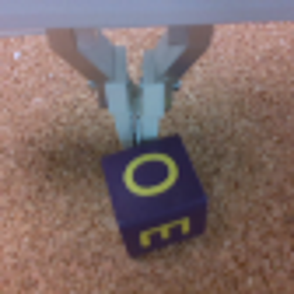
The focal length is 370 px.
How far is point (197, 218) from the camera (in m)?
0.147
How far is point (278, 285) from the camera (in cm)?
14.6
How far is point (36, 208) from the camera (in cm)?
17.7
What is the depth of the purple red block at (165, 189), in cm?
14.2
